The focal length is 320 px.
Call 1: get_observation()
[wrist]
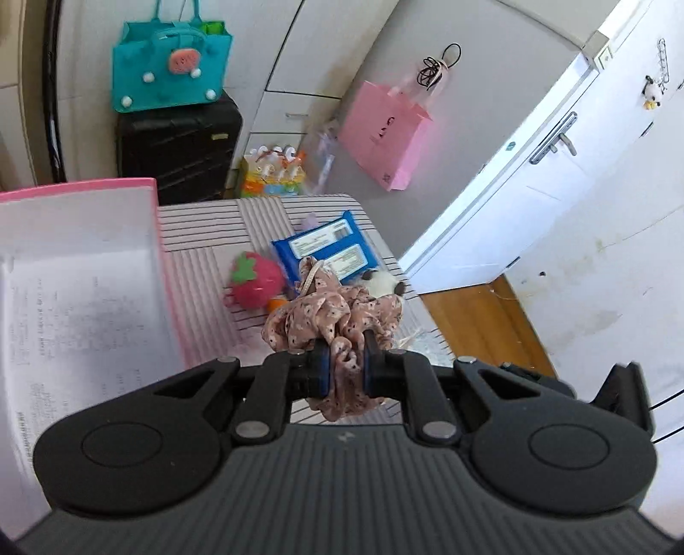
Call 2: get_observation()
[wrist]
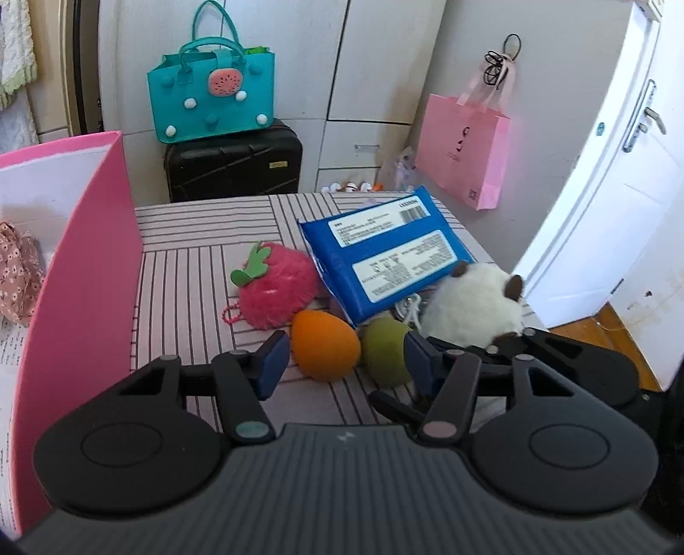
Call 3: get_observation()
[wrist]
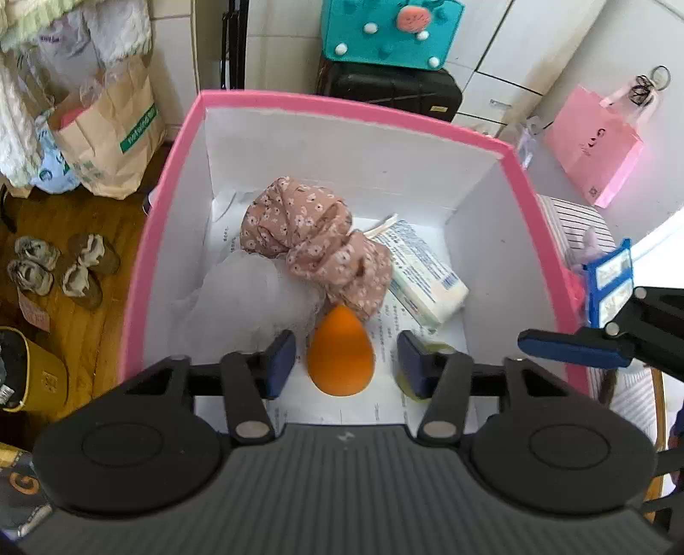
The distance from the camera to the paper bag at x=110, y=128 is 58.6 cm.
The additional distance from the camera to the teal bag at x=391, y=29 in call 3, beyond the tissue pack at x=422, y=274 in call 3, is 31.5 cm.
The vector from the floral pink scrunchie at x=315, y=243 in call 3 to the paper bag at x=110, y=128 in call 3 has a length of 77.7 cm.
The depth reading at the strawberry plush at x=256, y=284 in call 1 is 33.0 cm.
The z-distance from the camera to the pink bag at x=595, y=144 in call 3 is 66.8 cm.
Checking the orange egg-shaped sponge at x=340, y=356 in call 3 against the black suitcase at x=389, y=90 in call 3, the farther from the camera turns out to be the black suitcase.
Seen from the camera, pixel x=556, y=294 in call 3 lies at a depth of 15.0 cm.
